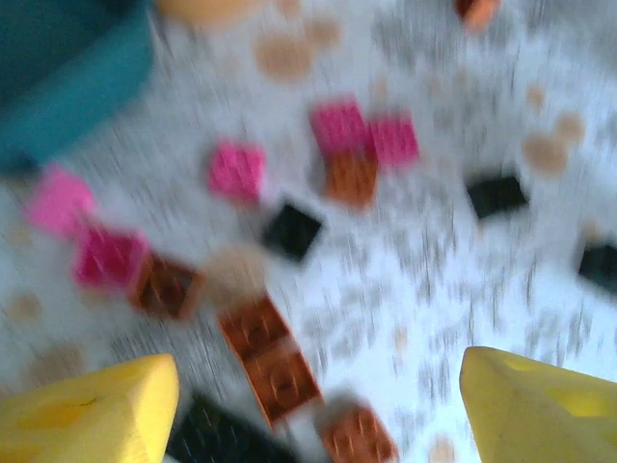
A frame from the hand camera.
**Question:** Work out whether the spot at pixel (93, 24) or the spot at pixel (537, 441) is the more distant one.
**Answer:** The spot at pixel (93, 24) sits farther back.

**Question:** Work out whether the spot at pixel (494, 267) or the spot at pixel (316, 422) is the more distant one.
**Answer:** The spot at pixel (494, 267) sits farther back.

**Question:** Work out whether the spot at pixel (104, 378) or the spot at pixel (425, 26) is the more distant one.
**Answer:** The spot at pixel (425, 26) sits farther back.

